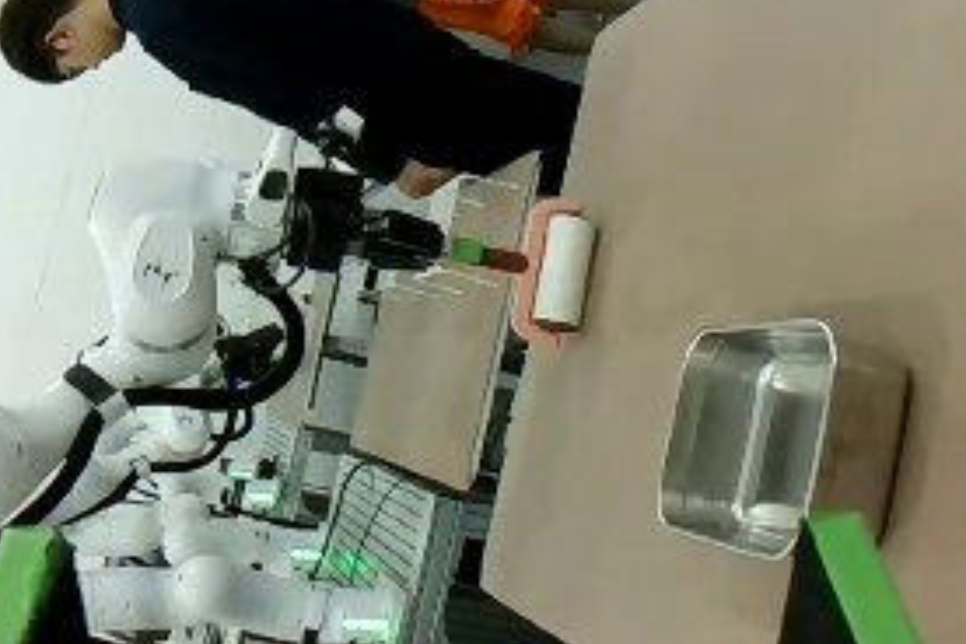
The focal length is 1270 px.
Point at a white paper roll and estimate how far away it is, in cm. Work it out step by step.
Pixel: (565, 271)
Edges: (555, 330), (574, 216)
Span in pixels = √((574 − 555)² + (330 − 216)²) = 116 px
Real span ≈ 10.6 cm
Distance from the camera = focal length × real span ÷ span in pixels = 1270 × 10.6 ÷ 116 = 116.1 cm
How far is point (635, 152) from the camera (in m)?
1.137
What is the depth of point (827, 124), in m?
0.795
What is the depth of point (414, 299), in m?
2.587
